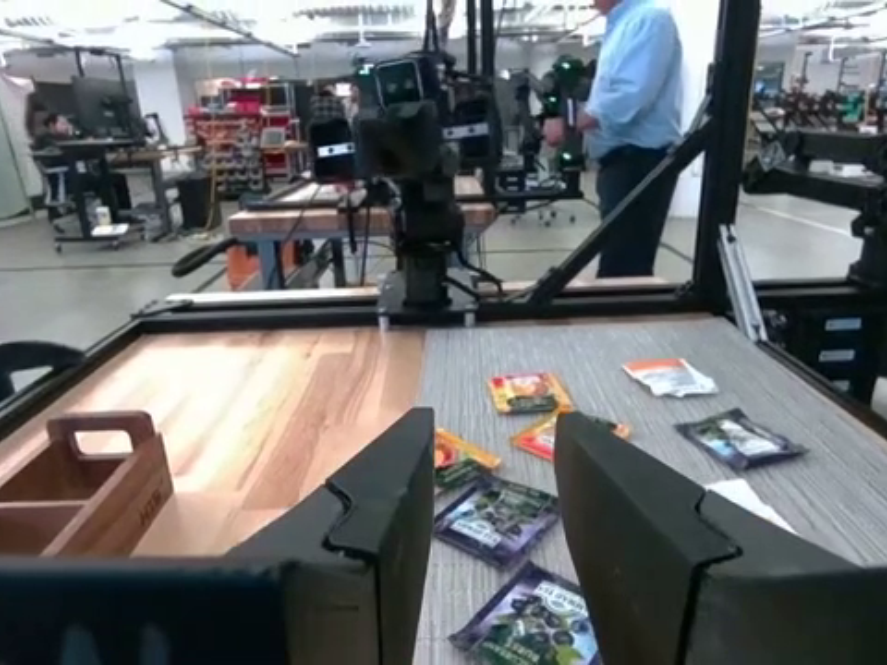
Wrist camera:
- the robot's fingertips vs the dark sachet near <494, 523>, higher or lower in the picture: higher
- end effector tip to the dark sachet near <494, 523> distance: 0.286 m
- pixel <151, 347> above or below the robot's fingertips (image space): above
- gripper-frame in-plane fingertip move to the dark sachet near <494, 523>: 0.016 m right / 0.184 m down
